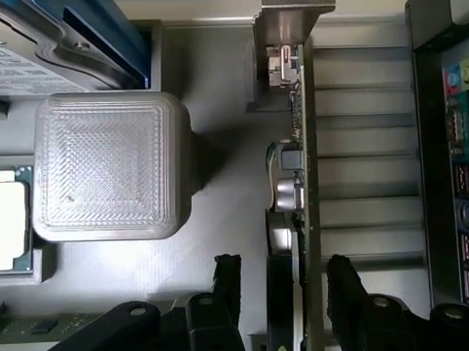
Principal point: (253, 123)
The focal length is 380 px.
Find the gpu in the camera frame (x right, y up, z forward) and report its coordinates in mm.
(15, -20, 141)

